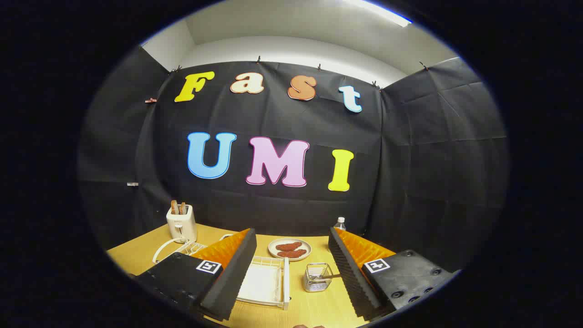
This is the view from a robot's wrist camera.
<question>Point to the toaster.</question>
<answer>(181, 224)</answer>
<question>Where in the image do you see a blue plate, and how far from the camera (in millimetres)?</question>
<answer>not visible</answer>
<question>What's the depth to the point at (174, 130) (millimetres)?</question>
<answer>about 690 mm</answer>
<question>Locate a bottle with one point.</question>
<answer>(340, 223)</answer>
